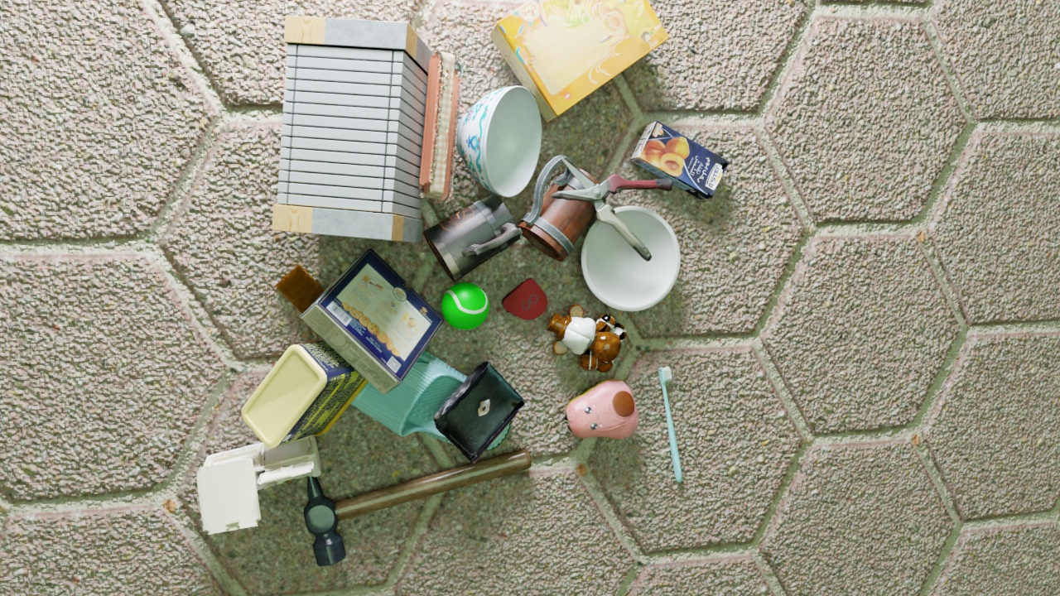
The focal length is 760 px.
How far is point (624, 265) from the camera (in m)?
1.073
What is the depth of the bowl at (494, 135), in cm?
101.4
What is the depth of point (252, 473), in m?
0.902
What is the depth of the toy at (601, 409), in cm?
110.2
